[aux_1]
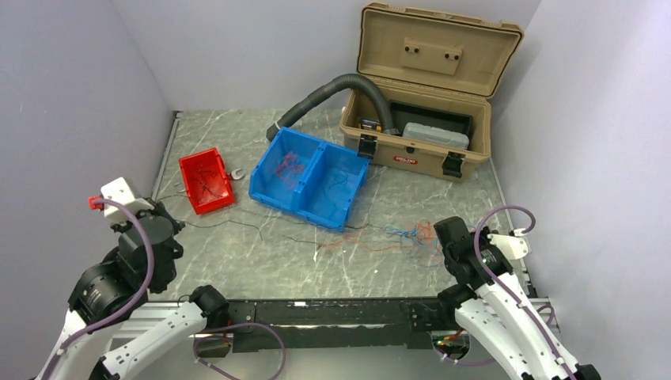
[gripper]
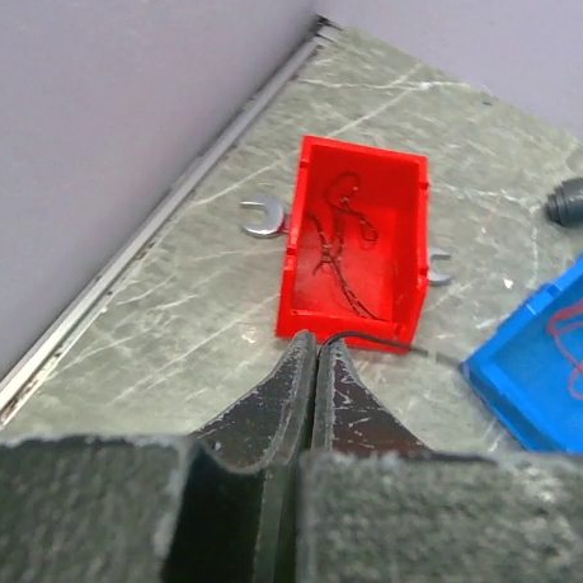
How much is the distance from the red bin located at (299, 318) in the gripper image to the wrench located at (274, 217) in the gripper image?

5.4 inches

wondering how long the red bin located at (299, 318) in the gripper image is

6.7 inches

